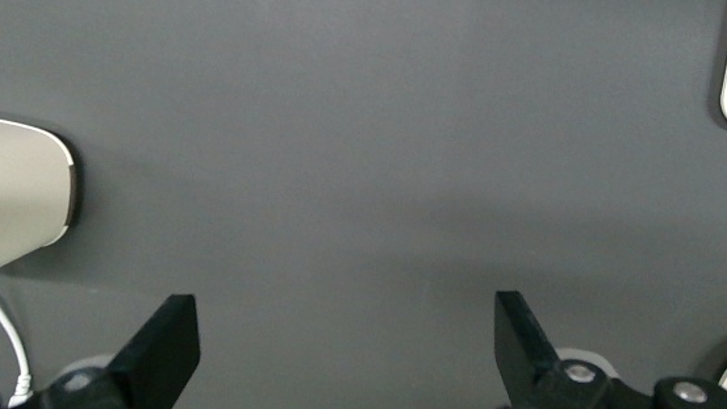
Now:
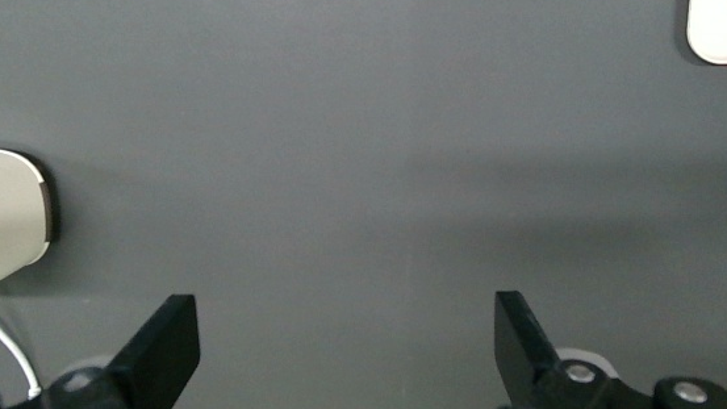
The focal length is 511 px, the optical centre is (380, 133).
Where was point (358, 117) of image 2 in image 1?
[396, 140]
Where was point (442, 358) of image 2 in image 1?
[446, 389]
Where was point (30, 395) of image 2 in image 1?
[21, 383]
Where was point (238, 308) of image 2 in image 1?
[248, 315]
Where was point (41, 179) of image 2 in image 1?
[71, 162]
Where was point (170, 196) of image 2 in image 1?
[197, 195]
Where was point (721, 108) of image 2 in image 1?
out of view
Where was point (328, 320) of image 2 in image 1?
[337, 337]
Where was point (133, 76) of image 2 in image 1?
[179, 72]
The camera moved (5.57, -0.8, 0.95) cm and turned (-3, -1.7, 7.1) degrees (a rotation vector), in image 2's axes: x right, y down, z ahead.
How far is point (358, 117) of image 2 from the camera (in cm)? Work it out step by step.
In image 1: (396, 140)
Lens distortion: small
With the camera's turn undone = (396, 140) rotated by (3, 1.7, -7.1) degrees = (410, 110)
Disparity in x = 410 − 358 = 52 px
Pixels from centre = 410 − 380 = 30 px
Depth = (focal length × move right − pixels from centre × move ahead) ÷ disparity = (511 × 5.57 − 30 × 0.95) ÷ 52 = (2846.27 − 28.5) ÷ 52 = 2817.77 ÷ 52 = 54.2 cm
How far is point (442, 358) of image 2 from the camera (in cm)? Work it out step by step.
In image 1: (446, 389)
Lens distortion: small
With the camera's turn undone = (446, 389) rotated by (3, 1.7, -7.1) degrees = (489, 347)
Disparity in x = 489 − 442 = 47 px
Pixels from centre = 489 − 380 = 109 px
Depth = (focal length × move right − pixels from centre × move ahead) ÷ disparity = (511 × 5.57 − 109 × 0.95) ÷ 47 = (2846.27 − 103.55) ÷ 47 = 2742.72 ÷ 47 = 58.4 cm
